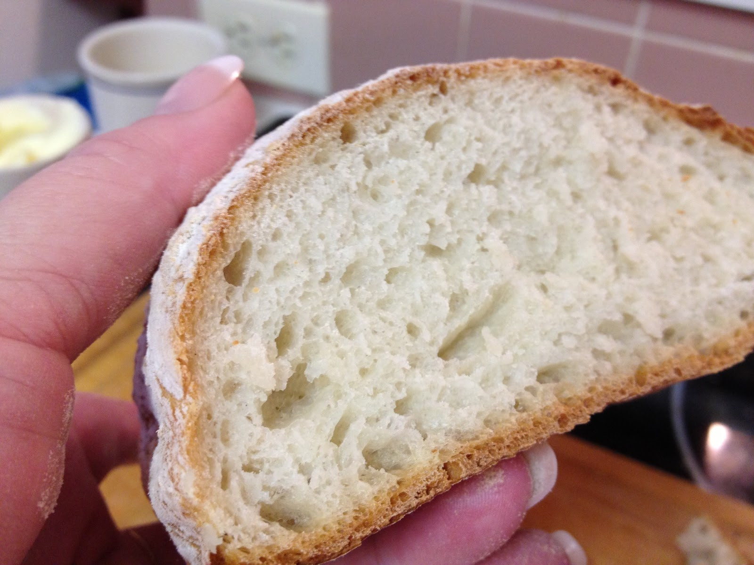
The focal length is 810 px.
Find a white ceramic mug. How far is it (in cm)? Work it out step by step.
Location: (141, 64)
Edge pixels: (90, 92), (209, 26)
Size in the image = sqrt((209 - 90)^2 + (92 - 26)^2) = 136 px
Physical size: about 8.0 cm
Distance from the camera = focal length * physical size / size in the image = 810 * 8.0 / 136 = 47.6 cm
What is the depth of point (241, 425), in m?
0.23
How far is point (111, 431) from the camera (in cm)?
33.7
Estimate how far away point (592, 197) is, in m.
0.28
